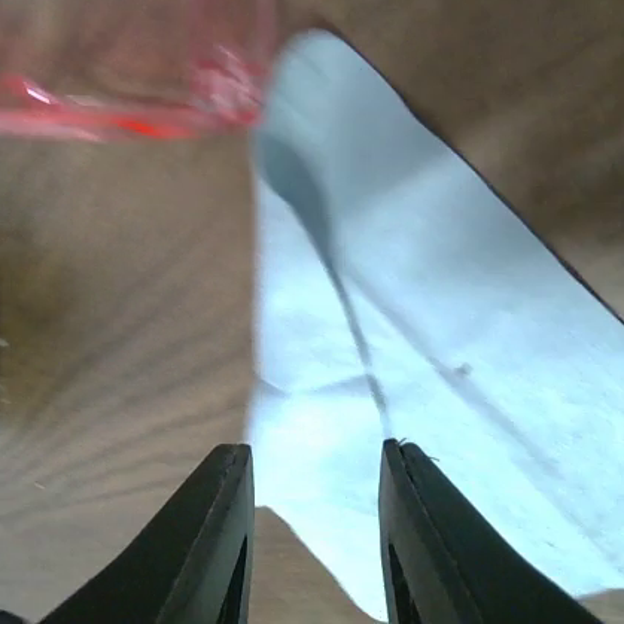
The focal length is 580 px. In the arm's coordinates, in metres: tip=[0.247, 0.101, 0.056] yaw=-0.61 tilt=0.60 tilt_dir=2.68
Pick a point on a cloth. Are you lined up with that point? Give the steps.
Cloth: pixel (419, 317)
Going straight down, the gripper lands at: (435, 333)
Error right in the picture ~ -0.004 m
Error up in the picture ~ 0.002 m
Picture right, in the arm's axes = (cos(yaw), sin(yaw)) = (cos(-0.61), sin(-0.61)) = (0.820, -0.573)
Picture up, in the arm's axes = (-sin(yaw), cos(yaw)) = (0.573, 0.820)
Move = error right * picture right + error up * picture up = -0.004 * (0.820, -0.573) + 0.002 * (0.573, 0.820) = (-0.002, 0.004) m
Goal = tip + move = (0.247, 0.101) + (-0.002, 0.004) = (0.245, 0.105) m
Length of the move = sqrt((-0.002)**2 + 0.004**2) = 0.004 m
Lined up (within 0.02 m)? 0.004 < 0.02, so yes
